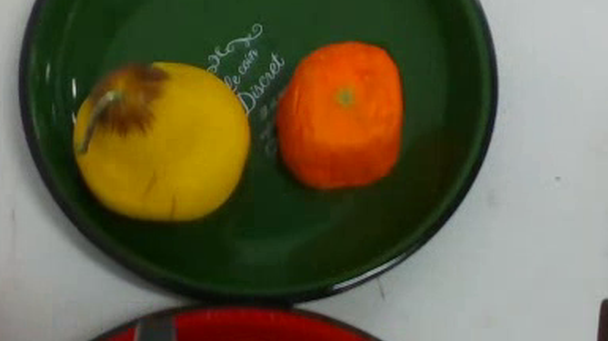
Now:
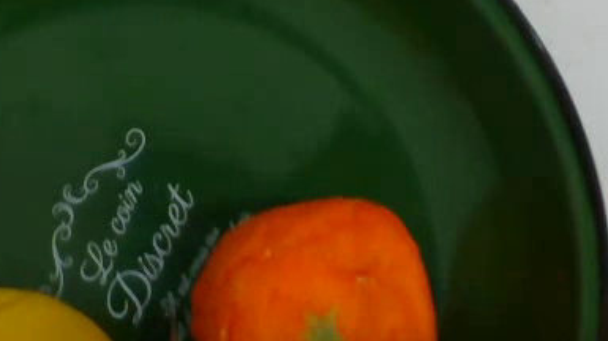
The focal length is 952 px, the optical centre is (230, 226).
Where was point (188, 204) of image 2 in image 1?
[281, 64]
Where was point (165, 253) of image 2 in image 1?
[265, 86]
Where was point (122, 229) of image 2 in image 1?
[244, 72]
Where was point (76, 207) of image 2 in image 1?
[221, 58]
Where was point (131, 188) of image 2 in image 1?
[251, 52]
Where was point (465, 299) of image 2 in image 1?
[422, 125]
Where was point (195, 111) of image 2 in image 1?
[291, 18]
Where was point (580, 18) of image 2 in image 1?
[505, 1]
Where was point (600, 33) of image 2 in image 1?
[515, 10]
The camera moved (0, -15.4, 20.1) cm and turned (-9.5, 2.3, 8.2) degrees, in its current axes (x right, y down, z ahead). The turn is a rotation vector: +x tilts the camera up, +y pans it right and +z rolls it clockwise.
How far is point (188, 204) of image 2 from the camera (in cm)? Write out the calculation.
Match in image 1: (281, 64)
Lens distortion: small
With the camera's turn undone = (281, 64) rotated by (9.5, -2.3, -8.2) degrees = (208, -107)
Disparity in y = -107 - 204 = -311 px
Pixels from centre = -107 - 226 = -333 px
Depth = (focal length * move down - pixels from centre * move ahead) / disparity = (952 * (-15.4) - (-333) * 20.1) / (-311) = (-14660.8 - (-6693.3)) / (-311) = -7967.5 / (-311) = 25.6 cm
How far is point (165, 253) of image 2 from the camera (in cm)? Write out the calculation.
Match in image 1: (265, 86)
Lens distortion: small
With the camera's turn undone = (265, 86) rotated by (9.5, -2.3, -8.2) degrees = (195, -81)
Disparity in y = -81 - 253 = -334 px
Pixels from centre = -81 - 226 = -307 px
Depth = (focal length * move down - pixels from centre * move ahead) / disparity = (952 * (-15.4) - (-307) * 20.1) / (-334) = (-14660.8 - (-6170.7)) / (-334) = -8490.1 / (-334) = 25.4 cm
